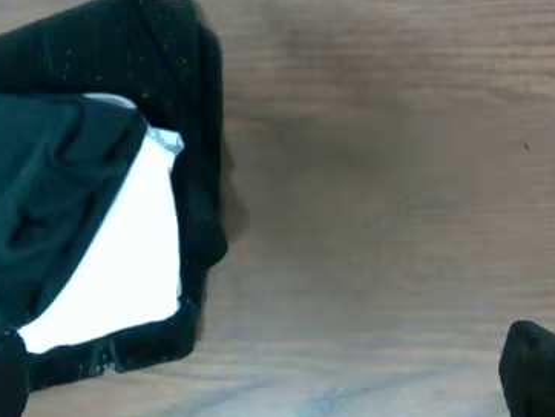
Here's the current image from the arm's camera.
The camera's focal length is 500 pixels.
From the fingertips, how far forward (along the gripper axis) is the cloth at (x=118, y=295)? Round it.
15cm

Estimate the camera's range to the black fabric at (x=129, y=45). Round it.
35cm

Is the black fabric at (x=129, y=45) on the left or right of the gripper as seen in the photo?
left

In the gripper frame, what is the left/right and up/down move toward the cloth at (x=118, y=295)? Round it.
7cm left, 11cm down

